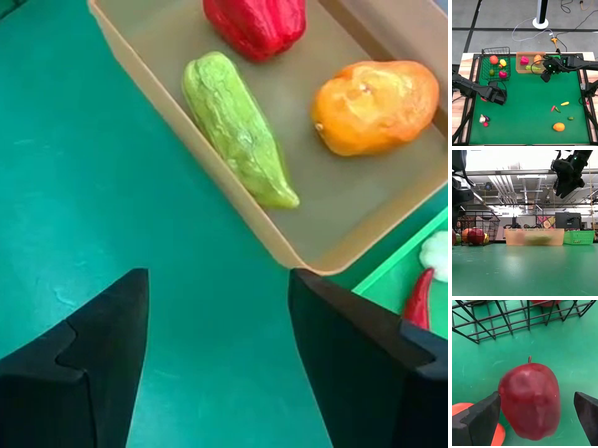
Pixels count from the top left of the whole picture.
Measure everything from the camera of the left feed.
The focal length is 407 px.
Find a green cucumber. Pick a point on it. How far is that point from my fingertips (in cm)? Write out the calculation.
Where the fingertips would meet: at (229, 290), depth ≈ 10.9 cm
Green cucumber: at (238, 131), depth ≈ 26.6 cm
Forward = object depth - fingertip depth = 26.6 - 10.9 = 15.7 cm
Right of the fingertips ≈ 2.1 cm
Down from the fingertips ≈ -7.7 cm
Total distance = √(forward² + right² + down²) = √(15.7² + 2.1² + (-7.7)²) = 17.6 cm
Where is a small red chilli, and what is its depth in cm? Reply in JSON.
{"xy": [419, 299], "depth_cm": 27.6}
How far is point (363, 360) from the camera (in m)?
0.074
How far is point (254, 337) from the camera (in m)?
0.282
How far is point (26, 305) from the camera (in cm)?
28.4
